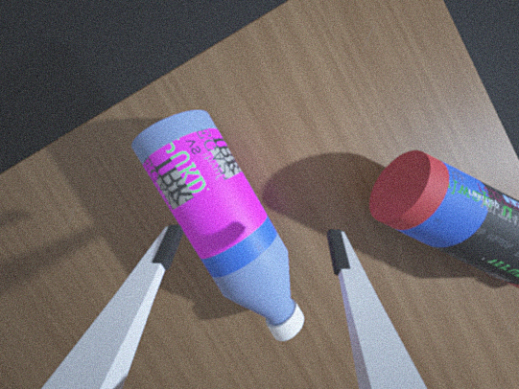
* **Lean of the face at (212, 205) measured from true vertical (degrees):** 78
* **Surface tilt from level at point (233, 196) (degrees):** 41
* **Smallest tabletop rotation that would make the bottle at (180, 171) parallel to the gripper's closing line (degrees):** 59
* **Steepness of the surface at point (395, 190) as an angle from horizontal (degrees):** 90
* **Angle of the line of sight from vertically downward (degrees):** 9
